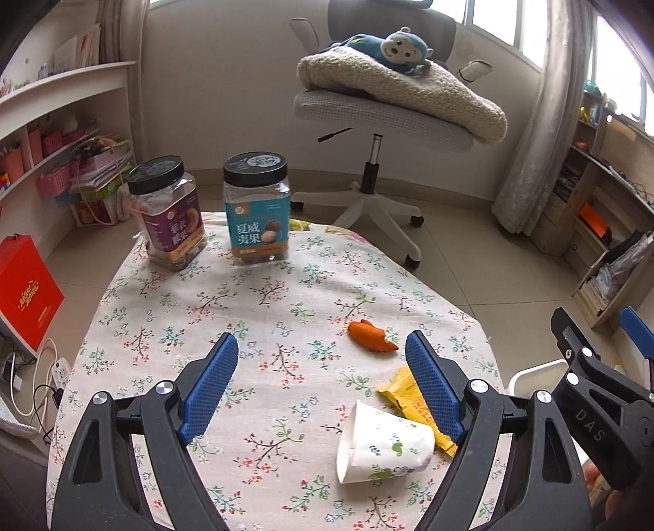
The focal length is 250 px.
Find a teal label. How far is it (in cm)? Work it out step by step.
Location: (257, 224)
Edges: (229, 231), (288, 225)
Apparent size = √((288 - 229)² + (231 - 225)²) = 59 px
Physical size ≈ 8.8 cm
Depth = focal length · physical size / apparent size = 250 · 8.8 / 59 = 37.3 cm
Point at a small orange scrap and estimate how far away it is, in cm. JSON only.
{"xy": [364, 332], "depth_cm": 30.9}
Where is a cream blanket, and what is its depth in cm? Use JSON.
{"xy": [434, 92], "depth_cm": 42.3}
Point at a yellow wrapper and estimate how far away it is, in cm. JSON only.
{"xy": [403, 391], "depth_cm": 25.3}
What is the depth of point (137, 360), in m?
0.25
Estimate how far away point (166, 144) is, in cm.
98.8
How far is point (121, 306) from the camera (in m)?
0.30
